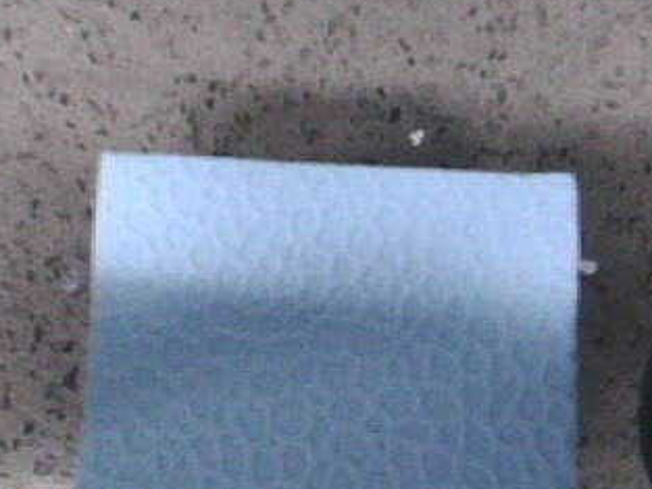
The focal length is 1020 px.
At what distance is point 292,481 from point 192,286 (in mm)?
26

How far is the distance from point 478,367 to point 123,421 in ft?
0.140

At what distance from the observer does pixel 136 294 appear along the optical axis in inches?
4.94

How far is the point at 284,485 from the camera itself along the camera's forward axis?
12.5 centimetres

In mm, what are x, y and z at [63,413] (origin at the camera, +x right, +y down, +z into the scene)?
(-46, 29, 185)

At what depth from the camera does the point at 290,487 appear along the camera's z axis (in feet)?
0.409

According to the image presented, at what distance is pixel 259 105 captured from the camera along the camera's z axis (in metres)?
0.187

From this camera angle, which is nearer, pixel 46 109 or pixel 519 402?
pixel 519 402

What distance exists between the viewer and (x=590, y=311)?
18.6 cm

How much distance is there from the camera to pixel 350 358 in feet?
0.412

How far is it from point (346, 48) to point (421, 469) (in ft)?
0.291

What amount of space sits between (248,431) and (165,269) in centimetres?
2.2

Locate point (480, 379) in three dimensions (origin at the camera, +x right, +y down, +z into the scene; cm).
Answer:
(1.8, 1.6, 12.5)

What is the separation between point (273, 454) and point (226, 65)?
0.283ft

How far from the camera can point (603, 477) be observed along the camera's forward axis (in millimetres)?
185

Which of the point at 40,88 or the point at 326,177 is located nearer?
the point at 326,177

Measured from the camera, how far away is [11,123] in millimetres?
187

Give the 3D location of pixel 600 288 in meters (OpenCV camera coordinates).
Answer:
(0.049, 0.007, 0.186)

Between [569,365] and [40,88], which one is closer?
[569,365]

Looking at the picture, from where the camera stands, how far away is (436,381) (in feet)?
0.412
